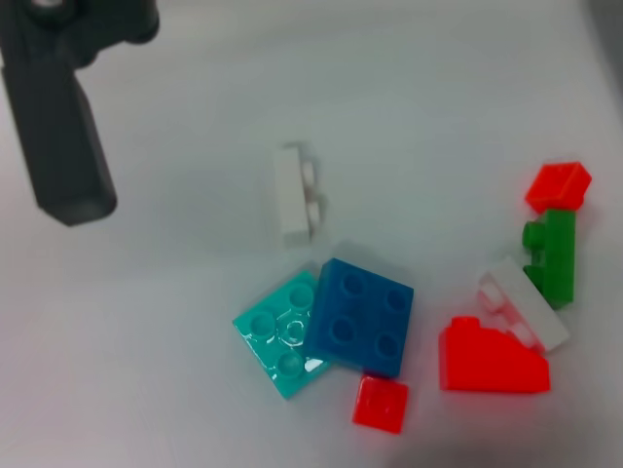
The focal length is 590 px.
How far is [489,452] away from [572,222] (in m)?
0.081

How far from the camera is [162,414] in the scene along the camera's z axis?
0.650 ft

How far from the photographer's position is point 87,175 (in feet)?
0.374

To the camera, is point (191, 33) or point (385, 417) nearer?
point (385, 417)

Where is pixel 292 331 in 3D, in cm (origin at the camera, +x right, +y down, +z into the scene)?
(-0.8, 3.2, 19.8)

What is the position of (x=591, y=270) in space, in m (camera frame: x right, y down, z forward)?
(0.097, 0.012, 0.210)

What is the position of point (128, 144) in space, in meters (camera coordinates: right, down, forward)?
(-0.073, -0.036, 0.228)

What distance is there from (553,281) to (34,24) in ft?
0.541

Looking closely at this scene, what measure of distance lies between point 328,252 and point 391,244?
2.3 centimetres

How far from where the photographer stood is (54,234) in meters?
0.218

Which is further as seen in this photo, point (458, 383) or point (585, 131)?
point (585, 131)

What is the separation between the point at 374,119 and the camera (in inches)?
8.98

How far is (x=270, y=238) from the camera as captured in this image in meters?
0.215

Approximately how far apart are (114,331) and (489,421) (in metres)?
0.131

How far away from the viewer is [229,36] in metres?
0.241

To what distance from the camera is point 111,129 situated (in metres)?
0.230

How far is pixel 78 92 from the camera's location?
11.8 cm

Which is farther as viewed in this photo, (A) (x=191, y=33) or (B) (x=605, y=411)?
(A) (x=191, y=33)

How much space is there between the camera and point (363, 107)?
0.230m

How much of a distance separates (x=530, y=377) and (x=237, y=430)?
0.096 m

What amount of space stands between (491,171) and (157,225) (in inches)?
4.94
